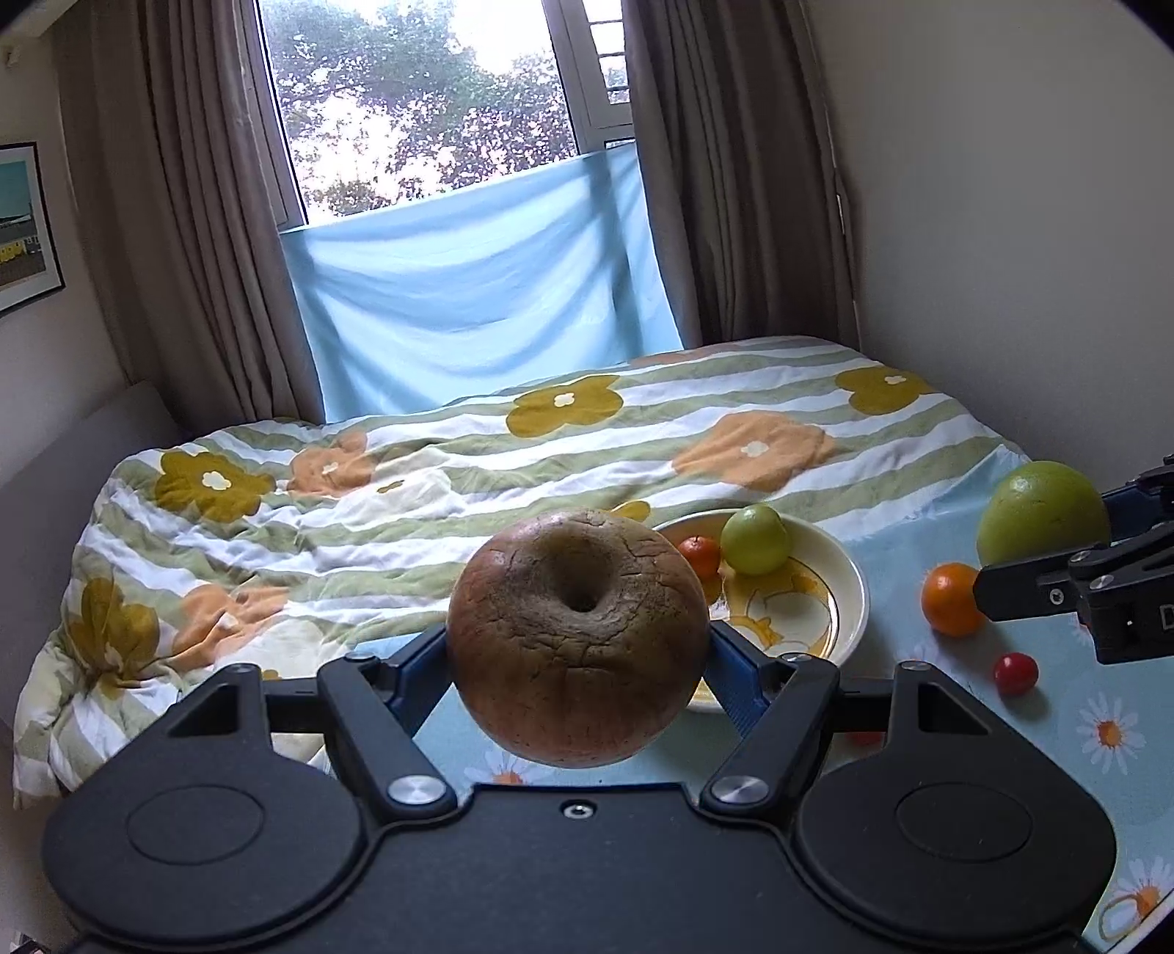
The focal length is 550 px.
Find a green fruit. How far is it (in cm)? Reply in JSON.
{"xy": [756, 541], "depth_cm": 39.5}
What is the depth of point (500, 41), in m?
1.15
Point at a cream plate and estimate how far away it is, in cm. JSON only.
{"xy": [813, 604], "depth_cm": 37.7}
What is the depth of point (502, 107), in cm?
127.2
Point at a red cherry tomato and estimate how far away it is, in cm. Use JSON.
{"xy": [1017, 671], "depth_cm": 25.8}
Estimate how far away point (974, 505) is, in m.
0.43
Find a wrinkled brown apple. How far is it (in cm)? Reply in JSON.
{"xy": [577, 617], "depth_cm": 12.1}
